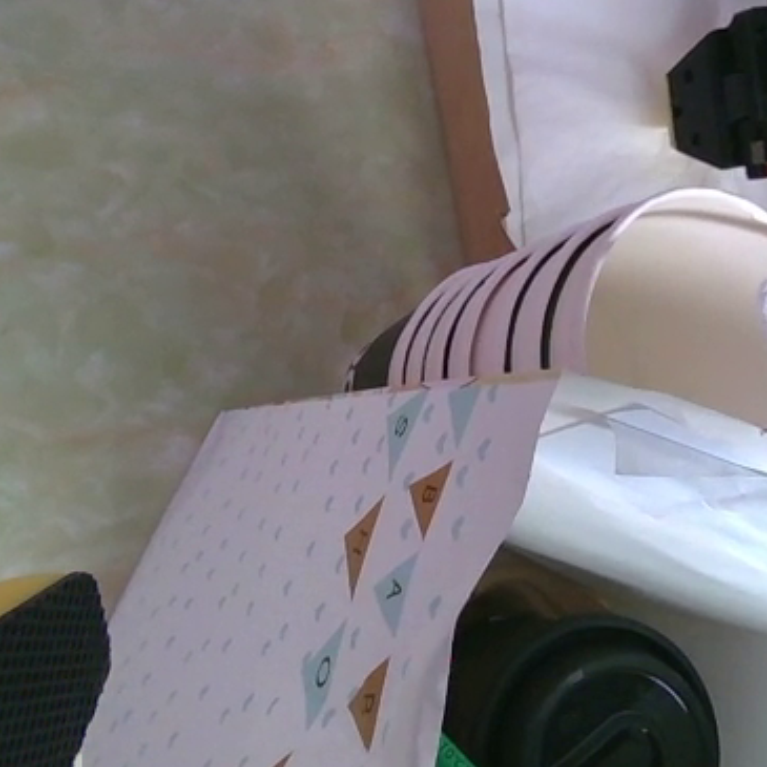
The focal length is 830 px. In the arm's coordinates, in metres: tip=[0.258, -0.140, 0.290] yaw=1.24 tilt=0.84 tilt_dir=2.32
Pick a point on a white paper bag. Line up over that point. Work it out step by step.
White paper bag: at (324, 604)
Spot straight below the gripper: (389, 544)
Error right in the image ≈ -0.002 m
Error up in the image ≈ -0.012 m
Image right, in the arm's axes = (cos(yaw), sin(yaw)) = (cos(1.24), sin(1.24)) = (0.325, 0.946)
Image up, in the arm's axes = (-sin(yaw), cos(yaw)) = (-0.946, 0.325)
Move = error right * image right + error up * image up = -0.002 * (0.325, 0.946) + (-0.012) * (-0.946, 0.325) = (0.011, -0.006) m
New position = tip + move = (0.258, -0.140) + (0.011, -0.006) = (0.269, -0.146) m
Length of the move = sqrt(0.011^2 + (-0.006)^2) = 0.013 m
Lined up already (within 0.02 m)? 0.013 < 0.02, so yes
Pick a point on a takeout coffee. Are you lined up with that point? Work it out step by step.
Takeout coffee: at (599, 721)
Spot straight below the gripper: (389, 544)
Error right in the image ≈ 0.111 m
Error up in the image ≈ -0.064 m
Image right, in the arm's axes = (cos(yaw), sin(yaw)) = (cos(1.24), sin(1.24)) = (0.325, 0.946)
Image up, in the arm's axes = (-sin(yaw), cos(yaw)) = (-0.946, 0.325)
Move = error right * image right + error up * image up = 0.111 * (0.325, 0.946) + (-0.064) * (-0.946, 0.325) = (0.097, 0.084) m
New position = tip + move = (0.258, -0.140) + (0.097, 0.084) = (0.355, -0.056) m
Length of the move = sqrt(0.097^2 + 0.084^2) = 0.128 m
Lined up (within 0.02 m)? 0.128 >= 0.02, so no
